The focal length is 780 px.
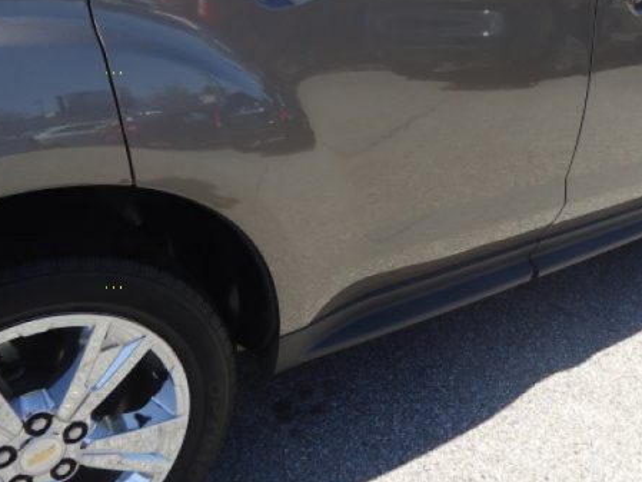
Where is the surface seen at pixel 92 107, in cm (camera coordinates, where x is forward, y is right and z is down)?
(133, -38, -22)

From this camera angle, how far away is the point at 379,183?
68.5 inches

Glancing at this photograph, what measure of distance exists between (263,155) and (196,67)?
0.71 feet

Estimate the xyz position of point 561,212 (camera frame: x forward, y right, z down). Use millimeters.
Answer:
(2231, 702, -83)

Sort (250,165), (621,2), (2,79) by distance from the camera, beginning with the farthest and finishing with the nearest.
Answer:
(621,2) → (250,165) → (2,79)

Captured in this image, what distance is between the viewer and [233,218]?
157 centimetres

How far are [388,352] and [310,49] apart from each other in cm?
128

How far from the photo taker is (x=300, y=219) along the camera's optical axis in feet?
5.44

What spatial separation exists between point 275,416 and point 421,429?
42 cm

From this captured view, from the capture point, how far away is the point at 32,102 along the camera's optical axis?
128 centimetres

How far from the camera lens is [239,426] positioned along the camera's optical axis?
2.24 metres

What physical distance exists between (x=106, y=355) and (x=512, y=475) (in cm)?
114

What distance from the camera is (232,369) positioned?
5.73 feet

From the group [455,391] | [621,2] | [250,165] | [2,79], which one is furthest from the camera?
[455,391]

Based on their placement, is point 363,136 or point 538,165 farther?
point 538,165

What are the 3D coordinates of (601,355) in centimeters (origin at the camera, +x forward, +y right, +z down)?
(254, 93, 38)

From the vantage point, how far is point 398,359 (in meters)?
2.50

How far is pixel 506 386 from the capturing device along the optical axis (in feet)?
7.85

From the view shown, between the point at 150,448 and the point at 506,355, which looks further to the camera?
the point at 506,355

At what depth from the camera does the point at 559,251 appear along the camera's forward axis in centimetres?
234

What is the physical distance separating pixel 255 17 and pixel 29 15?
0.38 meters

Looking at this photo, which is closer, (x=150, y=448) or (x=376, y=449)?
(x=150, y=448)

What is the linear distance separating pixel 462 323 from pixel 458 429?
1.70 feet
